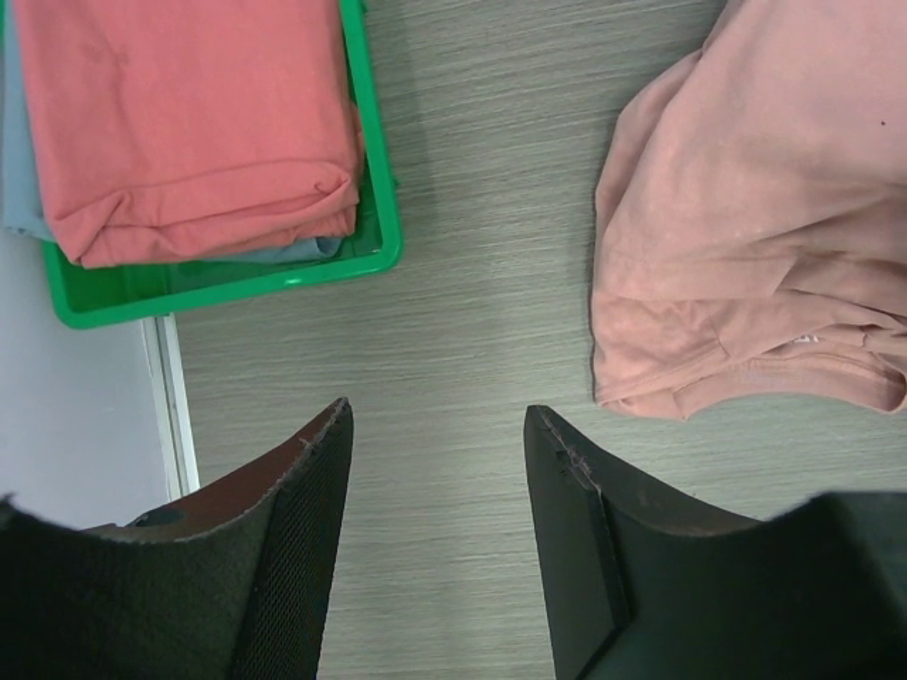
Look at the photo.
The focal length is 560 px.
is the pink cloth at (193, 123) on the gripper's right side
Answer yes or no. no
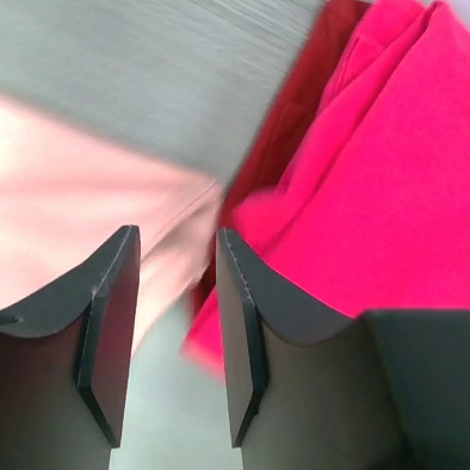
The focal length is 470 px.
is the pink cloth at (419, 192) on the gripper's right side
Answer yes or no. yes
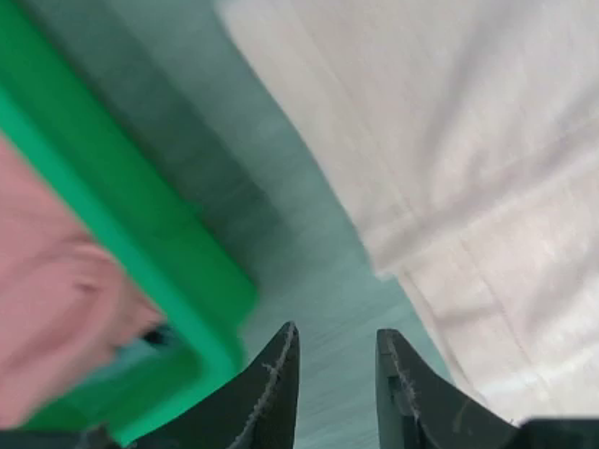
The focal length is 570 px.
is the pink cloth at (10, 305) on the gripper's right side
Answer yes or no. no
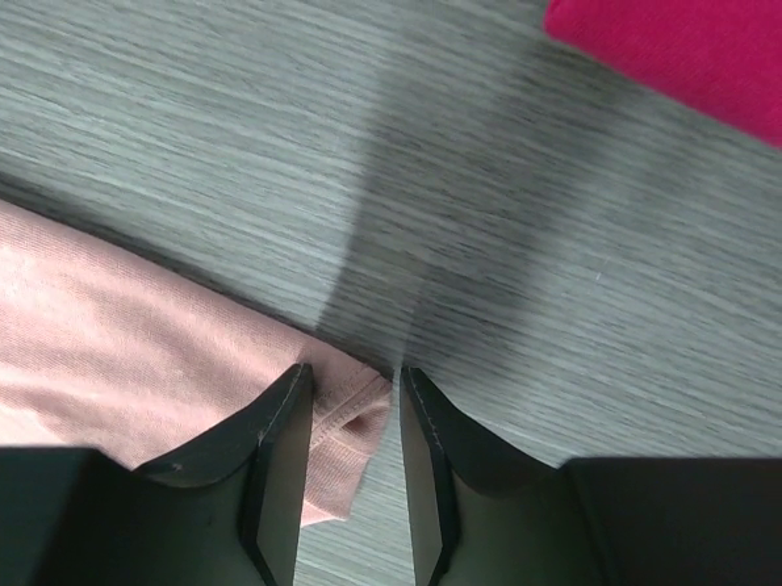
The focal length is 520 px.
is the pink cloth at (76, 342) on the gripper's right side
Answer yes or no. no
